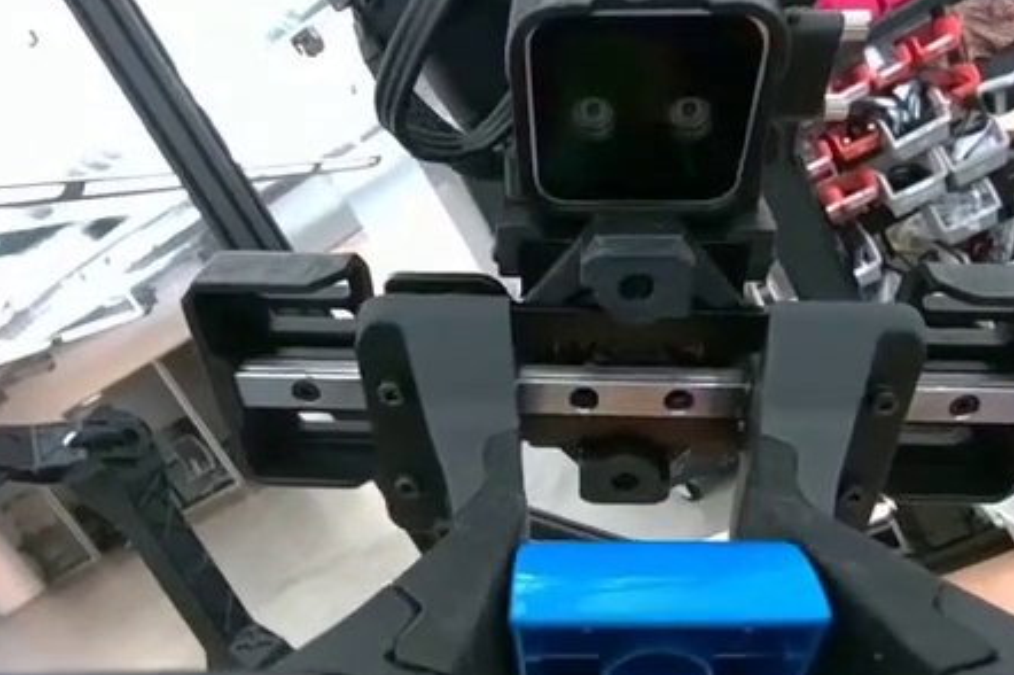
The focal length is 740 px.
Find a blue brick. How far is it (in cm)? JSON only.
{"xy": [666, 630], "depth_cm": 7.3}
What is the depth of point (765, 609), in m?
0.07
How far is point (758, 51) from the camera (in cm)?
13.4
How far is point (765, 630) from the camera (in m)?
0.07
